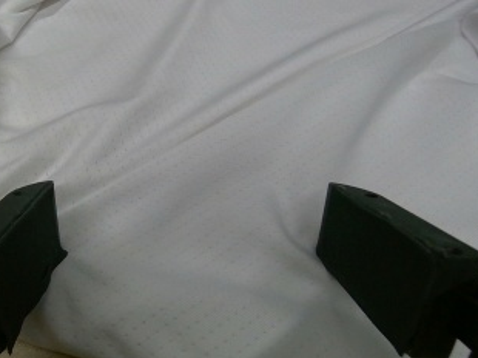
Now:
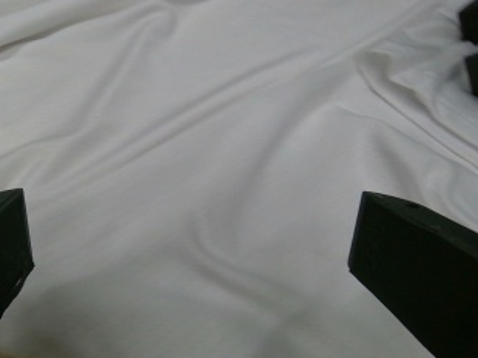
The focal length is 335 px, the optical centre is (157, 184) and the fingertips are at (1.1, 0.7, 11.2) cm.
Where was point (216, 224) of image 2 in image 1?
[305, 208]
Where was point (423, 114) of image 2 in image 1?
out of view
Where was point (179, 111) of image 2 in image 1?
[252, 77]
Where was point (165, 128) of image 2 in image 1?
[237, 96]
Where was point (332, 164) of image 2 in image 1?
[440, 141]
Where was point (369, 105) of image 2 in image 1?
out of view
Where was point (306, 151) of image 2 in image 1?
[407, 126]
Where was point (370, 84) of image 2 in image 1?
[477, 49]
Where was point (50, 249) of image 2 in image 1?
[112, 232]
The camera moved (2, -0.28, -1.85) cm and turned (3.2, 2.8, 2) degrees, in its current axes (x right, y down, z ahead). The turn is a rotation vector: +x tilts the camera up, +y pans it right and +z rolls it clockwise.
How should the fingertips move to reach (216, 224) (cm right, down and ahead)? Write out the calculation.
In image 1: (305, 208)
Lens distortion: small
With the camera's turn undone = (305, 208) rotated by (-3.2, -2.8, -2) degrees = (288, 221)
Parallax in x = 288 − 216 = 72 px
Pixels from centre = 288 − 157 = 131 px
Depth = (focal length × move right − pixels from centre × move ahead) ÷ parallax = (335 × 2 − 131 × (-1.85)) ÷ 72 = (670 − (-242.35)) ÷ 72 = 912.35 ÷ 72 = 12.7 cm
Right of the camera = (x − centre x) × depth ÷ focal length = (216 − 157) × 12.7 ÷ 335 = 2.2 cm
Down from the camera = (y − centre y) × depth ÷ focal length = (224 − 184) × 12.7 ÷ 335 = 1.5 cm
Offset = (right, down, depth) − fingertips = (2.2, 1.5, 12.7) − (1.1, 0.7, 11.2) = (1.1, 0.8, 1.5) cm
Is that point where the fingertips would close? maybe
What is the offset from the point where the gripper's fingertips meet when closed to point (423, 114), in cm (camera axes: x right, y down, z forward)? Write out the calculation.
In image 1: out of view, so can't triangulate
Depth by eye ≈ 16.2 cm
Right of the camera = (x − centre x) × depth ÷ focal length = (423 − 157) × 16.2 ÷ 335 = 12.9 cm
Down from the camera = (y − centre y) × depth ÷ focal length = (114 − 184) × 16.2 ÷ 335 = -3.4 cm
Offset = (right, down, depth) − fingertips = (12.9, -3.4, 16.2) − (1.1, 0.7, 11.2) = (11.8, -4.1, 5.0) cm
Is that point where the fingertips would close? no
